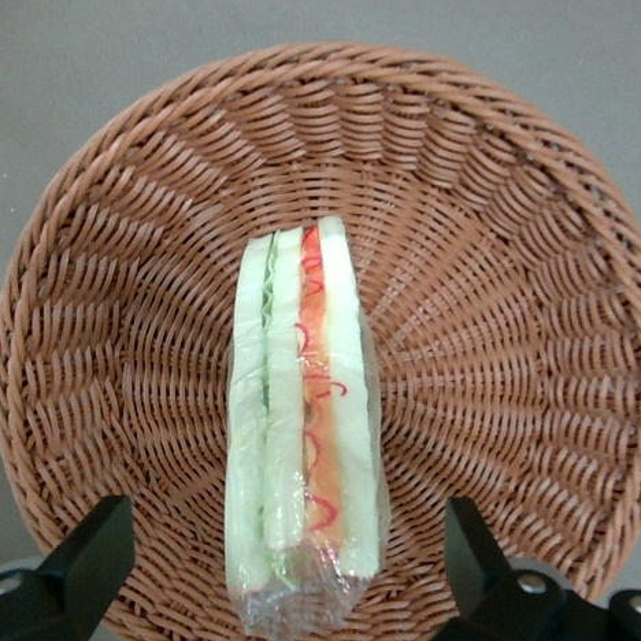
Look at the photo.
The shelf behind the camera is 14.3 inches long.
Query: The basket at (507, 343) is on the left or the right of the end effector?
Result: right
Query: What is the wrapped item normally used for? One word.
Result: Eating
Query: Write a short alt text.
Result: A plastic-wrapped sandwich lies in a round brown wicker basket between two black gripper fingers.
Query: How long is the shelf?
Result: 14.3 inches
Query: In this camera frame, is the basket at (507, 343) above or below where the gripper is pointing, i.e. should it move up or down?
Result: up
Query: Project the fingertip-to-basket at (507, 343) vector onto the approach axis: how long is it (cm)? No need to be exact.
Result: 10
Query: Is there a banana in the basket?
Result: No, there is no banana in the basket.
